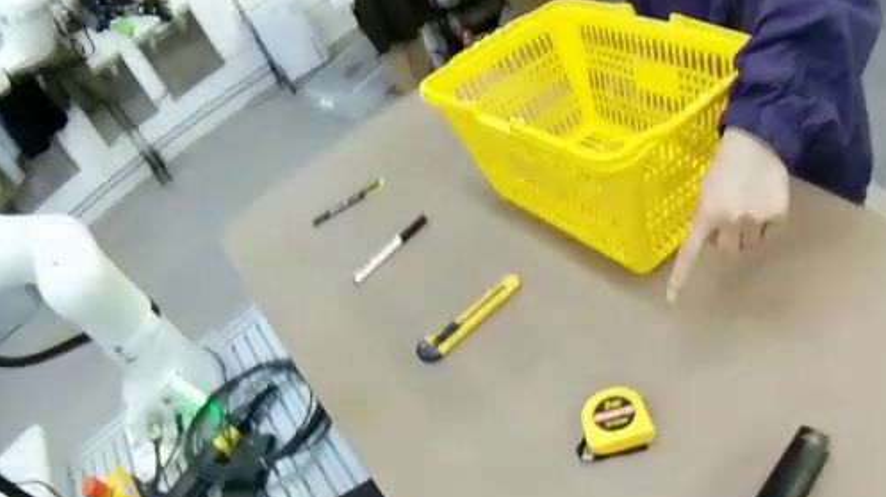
Is the tape measure more than 100mm in width? Answer: no
